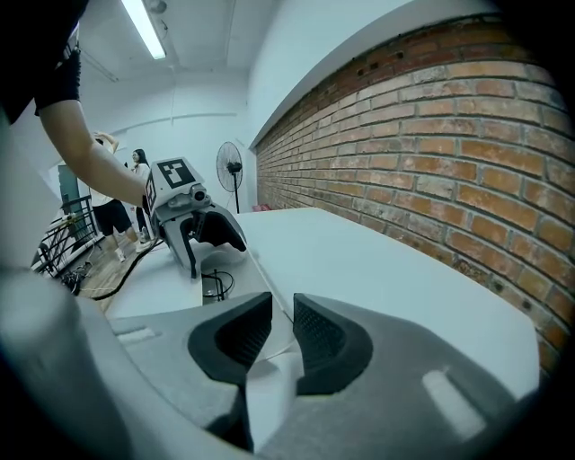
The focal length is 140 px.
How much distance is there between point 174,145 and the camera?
1.853 metres

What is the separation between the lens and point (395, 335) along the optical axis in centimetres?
4.2

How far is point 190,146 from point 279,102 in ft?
7.096

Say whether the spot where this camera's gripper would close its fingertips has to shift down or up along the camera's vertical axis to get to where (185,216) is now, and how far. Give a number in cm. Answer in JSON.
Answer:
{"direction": "up", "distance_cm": 7.1}

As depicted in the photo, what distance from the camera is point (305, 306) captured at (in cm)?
9.1

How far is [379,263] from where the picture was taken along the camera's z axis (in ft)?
0.746

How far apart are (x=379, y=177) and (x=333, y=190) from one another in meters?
0.257

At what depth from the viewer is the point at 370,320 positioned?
0.198 ft

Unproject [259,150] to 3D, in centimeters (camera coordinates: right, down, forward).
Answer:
(-45.5, -129.9, 210.3)

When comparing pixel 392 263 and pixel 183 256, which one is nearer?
pixel 183 256

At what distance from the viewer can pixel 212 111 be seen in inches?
73.68

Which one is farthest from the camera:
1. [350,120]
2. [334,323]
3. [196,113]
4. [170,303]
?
[196,113]

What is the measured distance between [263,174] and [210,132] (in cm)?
139.4

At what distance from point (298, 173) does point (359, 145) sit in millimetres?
557

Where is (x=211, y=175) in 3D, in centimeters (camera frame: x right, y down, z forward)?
(-140.3, -97.4, 229.0)

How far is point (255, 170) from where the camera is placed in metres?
2.509

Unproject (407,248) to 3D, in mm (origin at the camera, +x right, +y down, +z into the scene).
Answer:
(300, 52, 270)

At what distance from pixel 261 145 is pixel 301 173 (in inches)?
55.72

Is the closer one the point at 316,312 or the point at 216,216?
the point at 316,312

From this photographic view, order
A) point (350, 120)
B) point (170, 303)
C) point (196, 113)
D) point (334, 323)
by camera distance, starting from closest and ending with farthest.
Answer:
point (334, 323)
point (170, 303)
point (350, 120)
point (196, 113)

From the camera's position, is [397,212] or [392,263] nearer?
[392,263]

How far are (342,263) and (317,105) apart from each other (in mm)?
877

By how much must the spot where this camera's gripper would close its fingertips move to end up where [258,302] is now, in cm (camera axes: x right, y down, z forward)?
(-1.3, 0.2, -1.5)

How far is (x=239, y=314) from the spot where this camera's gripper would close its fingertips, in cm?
4.4

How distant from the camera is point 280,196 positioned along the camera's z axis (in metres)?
1.399

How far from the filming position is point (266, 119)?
1.093 metres

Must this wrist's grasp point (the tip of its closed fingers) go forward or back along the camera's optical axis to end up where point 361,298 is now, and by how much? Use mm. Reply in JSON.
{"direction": "forward", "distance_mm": 53}
